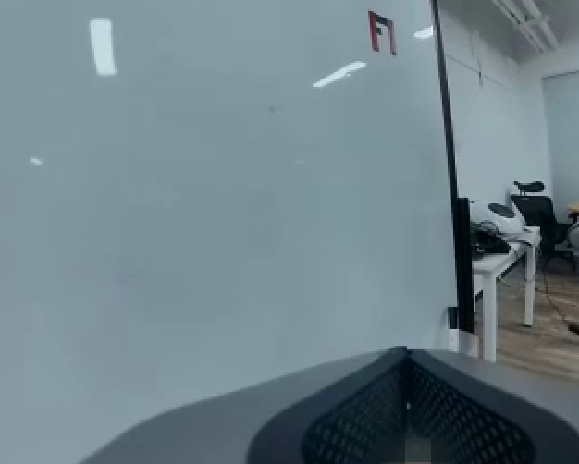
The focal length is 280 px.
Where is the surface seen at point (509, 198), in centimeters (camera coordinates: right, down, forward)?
(213.8, -31.8, 215.6)

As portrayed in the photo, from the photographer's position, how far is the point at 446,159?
386 mm

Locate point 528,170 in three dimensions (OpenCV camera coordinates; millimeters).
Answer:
(2628, -692, 2307)

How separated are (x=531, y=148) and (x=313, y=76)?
3.539 meters

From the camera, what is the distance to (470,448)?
0.059 meters

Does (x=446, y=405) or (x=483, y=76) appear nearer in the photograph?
(x=446, y=405)

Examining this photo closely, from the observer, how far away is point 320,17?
10.39 inches

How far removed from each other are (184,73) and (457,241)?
1.448 ft

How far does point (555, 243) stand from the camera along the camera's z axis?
2.041m

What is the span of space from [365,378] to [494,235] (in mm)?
1462

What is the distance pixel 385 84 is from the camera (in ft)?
1.035

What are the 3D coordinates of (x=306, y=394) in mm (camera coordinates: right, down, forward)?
(2, 49, 81)

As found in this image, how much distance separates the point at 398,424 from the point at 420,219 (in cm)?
32.4

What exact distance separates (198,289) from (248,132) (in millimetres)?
137

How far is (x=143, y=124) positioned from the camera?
208mm

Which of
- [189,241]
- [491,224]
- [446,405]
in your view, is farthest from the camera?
[491,224]

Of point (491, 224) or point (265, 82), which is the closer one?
point (265, 82)

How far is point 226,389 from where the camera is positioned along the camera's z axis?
0.249 m

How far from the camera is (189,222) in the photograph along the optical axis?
23.1cm

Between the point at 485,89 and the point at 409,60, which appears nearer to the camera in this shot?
the point at 409,60

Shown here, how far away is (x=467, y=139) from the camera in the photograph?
1.775 m

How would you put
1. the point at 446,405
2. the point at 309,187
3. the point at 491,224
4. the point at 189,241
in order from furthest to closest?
the point at 491,224 > the point at 309,187 > the point at 189,241 > the point at 446,405

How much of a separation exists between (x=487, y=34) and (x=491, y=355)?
289.6cm
